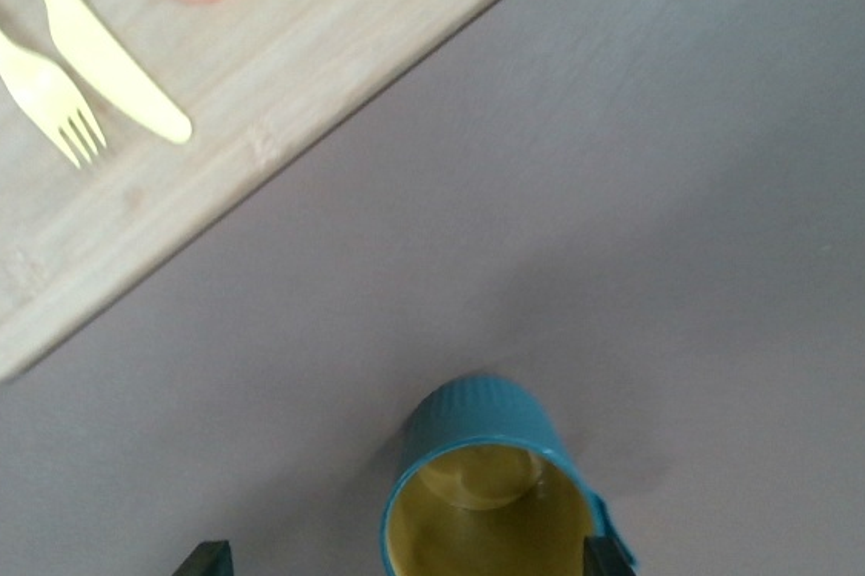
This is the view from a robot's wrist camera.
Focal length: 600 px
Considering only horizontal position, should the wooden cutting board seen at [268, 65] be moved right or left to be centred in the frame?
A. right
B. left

A

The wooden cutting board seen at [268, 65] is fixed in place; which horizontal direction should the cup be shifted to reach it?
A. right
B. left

B

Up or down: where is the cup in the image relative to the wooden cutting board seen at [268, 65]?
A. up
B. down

B

